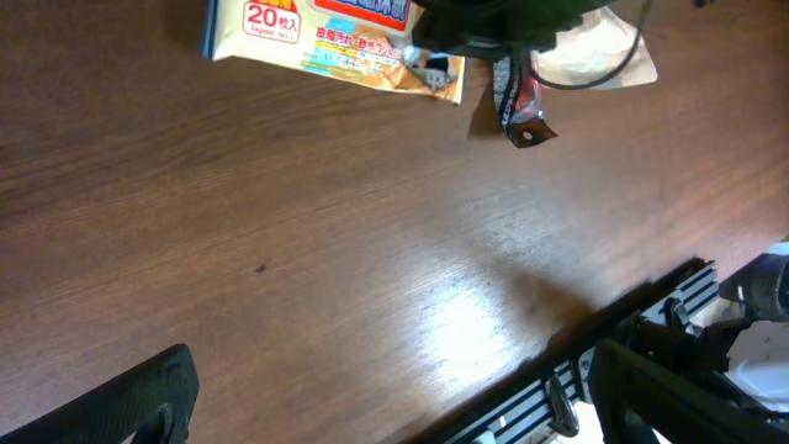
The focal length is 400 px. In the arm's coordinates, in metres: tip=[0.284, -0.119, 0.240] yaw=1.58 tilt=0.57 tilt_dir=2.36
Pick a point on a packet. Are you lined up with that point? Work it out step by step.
Packet: at (280, 32)
Going straight down, the gripper lands at: (264, 245)
Error right in the image ≈ 0.009 m
Error up in the image ≈ 0.158 m
Image right, in the arm's axes = (cos(yaw), sin(yaw)) = (cos(1.58), sin(1.58)) = (-0.009, 1.000)
Image up, in the arm's axes = (-sin(yaw), cos(yaw)) = (-1.000, -0.009)
Move = error right * image right + error up * image up = 0.009 * (-0.009, 1.000) + 0.158 * (-1.000, -0.009) = (-0.158, 0.008) m
Goal = tip + move = (0.284, -0.119) + (-0.158, 0.008) = (0.126, -0.111) m
Length of the move = sqrt((-0.158)^2 + 0.008^2) = 0.158 m
Lined up (within 0.02 m)? 0.158 >= 0.02, so no
